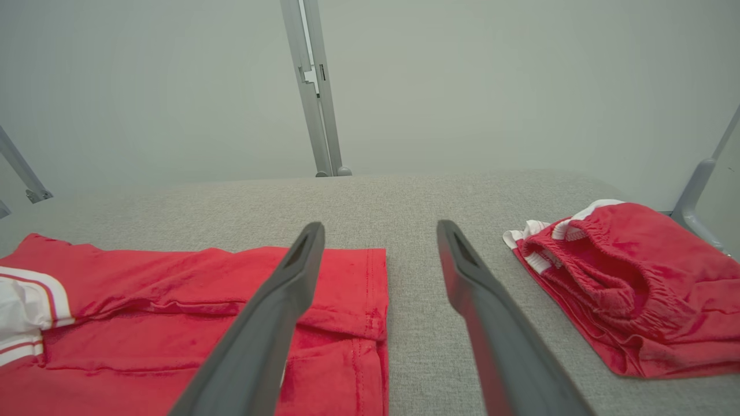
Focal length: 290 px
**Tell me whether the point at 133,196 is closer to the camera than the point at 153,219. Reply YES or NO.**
NO

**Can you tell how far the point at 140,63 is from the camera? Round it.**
27 inches

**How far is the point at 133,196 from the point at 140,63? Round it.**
17 inches

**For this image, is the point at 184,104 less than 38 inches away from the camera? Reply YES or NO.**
YES

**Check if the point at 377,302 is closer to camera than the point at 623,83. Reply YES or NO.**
YES

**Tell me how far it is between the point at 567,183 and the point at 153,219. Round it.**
23 inches

